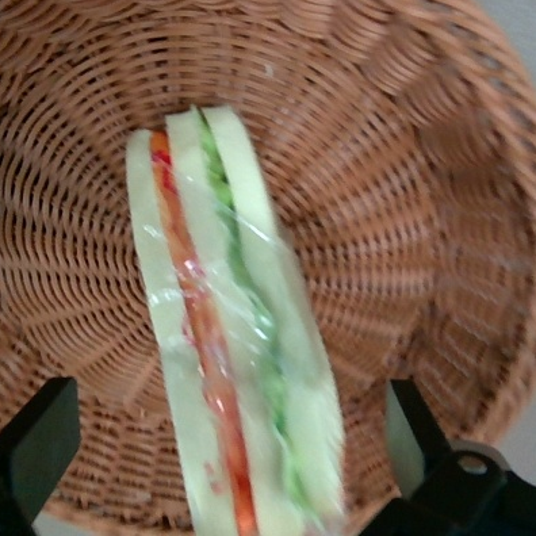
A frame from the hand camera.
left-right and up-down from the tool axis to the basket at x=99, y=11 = 5.5 cm to the left and 12.4 cm up.
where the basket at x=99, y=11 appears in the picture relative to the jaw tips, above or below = Above.
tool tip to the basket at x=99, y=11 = 14.8 cm.
